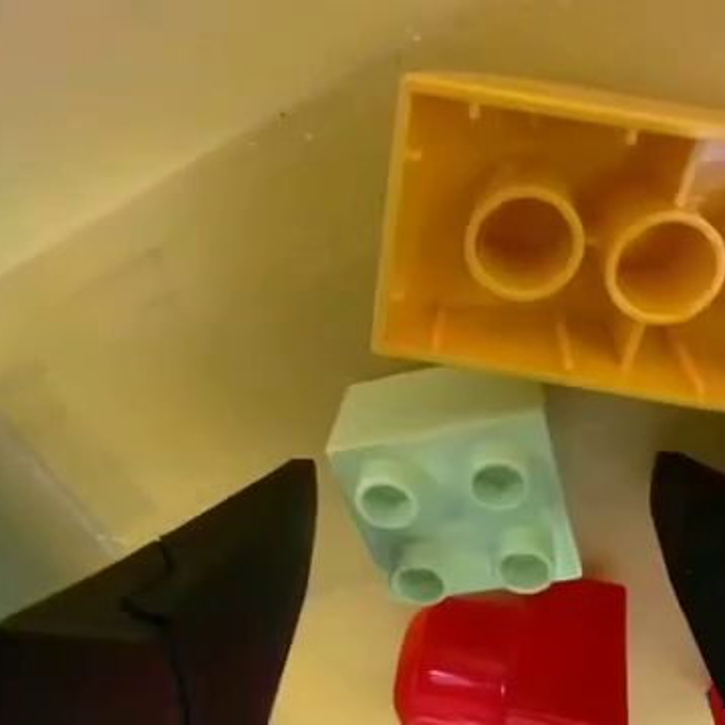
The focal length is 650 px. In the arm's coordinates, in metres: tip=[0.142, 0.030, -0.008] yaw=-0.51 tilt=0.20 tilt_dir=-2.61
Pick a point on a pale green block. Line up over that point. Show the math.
Pale green block: pixel (442, 456)
Spot straight below the gripper: (486, 482)
Offset right in the picture ≈ -0.007 m
Offset up in the picture ≈ 0.013 m
Picture right, in the arm's axes = (cos(yaw), sin(yaw)) = (cos(-0.51), sin(-0.51)) = (0.873, -0.488)
Picture up, in the arm's axes = (-sin(yaw), cos(yaw)) = (0.488, 0.873)
Move = offset right * picture right + offset up * picture up = -0.007 * (0.873, -0.488) + 0.013 * (0.488, 0.873) = (0.000, 0.015) m
Target = tip + move = (0.142, 0.030) + (0.000, 0.015) = (0.142, 0.045) m
Length of the move = sqrt(0.000^2 + 0.015^2) = 0.015 m
Lined up before the move (within 0.02 m)? 0.015 < 0.02, so yes
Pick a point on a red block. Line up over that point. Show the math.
Red block: pixel (512, 661)
Spot straight below the gripper: (486, 482)
Offset right in the picture ≈ 0.005 m
Offset up in the picture ≈ -0.029 m
Picture right, in the arm's axes = (cos(yaw), sin(yaw)) = (cos(-0.51), sin(-0.51)) = (0.873, -0.488)
Picture up, in the arm's axes = (-sin(yaw), cos(yaw)) = (0.488, 0.873)
Move = offset right * picture right + offset up * picture up = 0.005 * (0.873, -0.488) + (-0.029) * (0.488, 0.873) = (-0.010, -0.028) m
Target = tip + move = (0.142, 0.030) + (-0.010, -0.028) = (0.132, 0.002) m
Length of the move = sqrt((-0.010)^2 + (-0.028)^2) = 0.030 m
Lined up before the move (within 0.02 m)? 0.030 >= 0.02, so no
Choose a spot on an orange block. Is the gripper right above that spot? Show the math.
Orange block: pixel (651, 250)
Spot straight below the gripper: (486, 482)
Offset right in the picture ≈ 0.018 m
Offset up in the picture ≈ 0.044 m
Picture right, in the arm's axes = (cos(yaw), sin(yaw)) = (cos(-0.51), sin(-0.51)) = (0.873, -0.488)
Picture up, in the arm's axes = (-sin(yaw), cos(yaw)) = (0.488, 0.873)
Move = offset right * picture right + offset up * picture up = 0.018 * (0.873, -0.488) + 0.044 * (0.488, 0.873) = (0.037, 0.030) m
Target = tip + move = (0.142, 0.030) + (0.037, 0.030) = (0.179, 0.060) m
Length of the move = sqrt(0.037^2 + 0.030^2) = 0.048 m
Lined up (within 0.02 m)? 0.048 >= 0.02, so no
